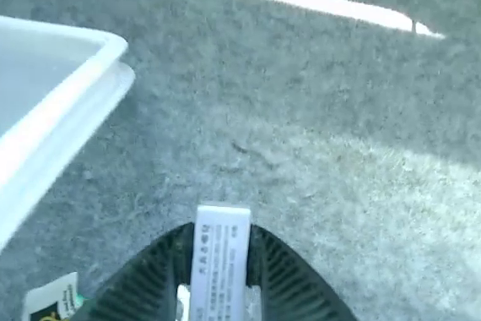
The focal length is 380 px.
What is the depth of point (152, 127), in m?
0.225
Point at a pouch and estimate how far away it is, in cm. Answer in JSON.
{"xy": [49, 309], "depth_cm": 21.7}
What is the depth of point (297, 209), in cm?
21.6
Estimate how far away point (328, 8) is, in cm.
22.5
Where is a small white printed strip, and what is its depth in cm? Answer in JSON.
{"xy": [218, 282], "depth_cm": 11.8}
